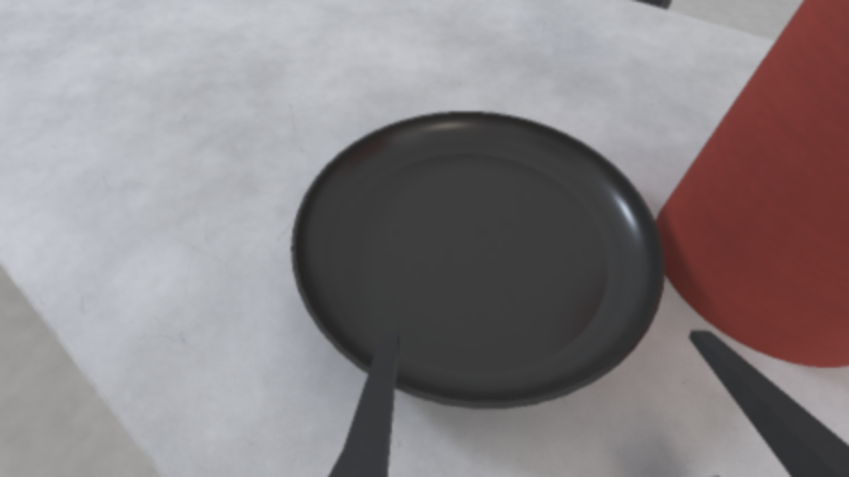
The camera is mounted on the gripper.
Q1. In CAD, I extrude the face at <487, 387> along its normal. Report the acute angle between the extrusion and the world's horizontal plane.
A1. 55 deg

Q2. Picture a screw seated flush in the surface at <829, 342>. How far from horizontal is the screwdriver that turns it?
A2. 1 deg

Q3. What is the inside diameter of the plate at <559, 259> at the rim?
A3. 17.7 cm

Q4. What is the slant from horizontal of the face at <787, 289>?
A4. 89 deg

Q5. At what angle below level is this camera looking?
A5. 53 deg

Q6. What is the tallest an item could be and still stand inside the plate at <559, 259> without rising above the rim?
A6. 1.8 cm

